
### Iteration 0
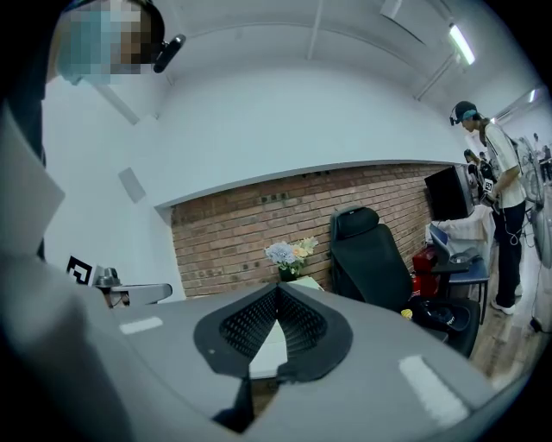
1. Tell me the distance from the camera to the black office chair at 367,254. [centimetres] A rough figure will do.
I'd say 65 cm.
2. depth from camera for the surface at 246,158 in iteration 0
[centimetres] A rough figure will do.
Its depth is about 75 cm.
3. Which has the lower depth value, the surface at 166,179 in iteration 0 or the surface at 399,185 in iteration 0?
The surface at 166,179 in iteration 0, I think.

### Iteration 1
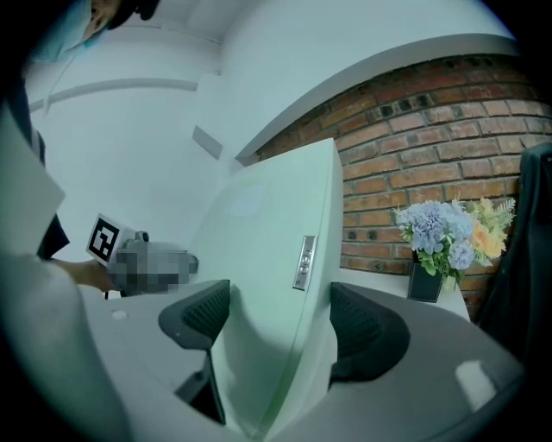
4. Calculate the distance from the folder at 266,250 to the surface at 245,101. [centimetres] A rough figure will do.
It comes to 80 cm.
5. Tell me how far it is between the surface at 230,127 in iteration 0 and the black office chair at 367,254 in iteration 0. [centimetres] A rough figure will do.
approx 121 cm
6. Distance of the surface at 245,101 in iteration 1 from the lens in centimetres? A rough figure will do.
54 cm from the camera.
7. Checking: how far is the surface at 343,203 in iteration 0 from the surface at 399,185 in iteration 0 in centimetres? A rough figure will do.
Best guess: 69 cm.
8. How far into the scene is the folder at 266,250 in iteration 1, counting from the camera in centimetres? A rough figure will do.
Looks like 10 cm.
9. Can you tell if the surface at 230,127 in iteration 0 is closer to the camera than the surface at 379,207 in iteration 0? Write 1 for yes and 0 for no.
1
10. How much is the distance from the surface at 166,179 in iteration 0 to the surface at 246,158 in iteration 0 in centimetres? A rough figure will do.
~58 cm
